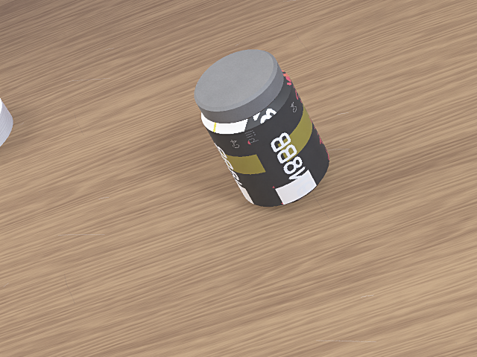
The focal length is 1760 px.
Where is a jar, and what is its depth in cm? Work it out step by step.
Position in the image: (261, 128)
Edges: (223, 57), (299, 199)
Size in the image = √((299 − 223)² + (199 − 57)²) = 161 px
Physical size ≈ 11.0 cm
Depth = focal length × physical size ÷ size in the image = 1760 × 11.0 ÷ 161 = 120.2 cm
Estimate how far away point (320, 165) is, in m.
1.20
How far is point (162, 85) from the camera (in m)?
1.37
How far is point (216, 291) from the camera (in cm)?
117.1
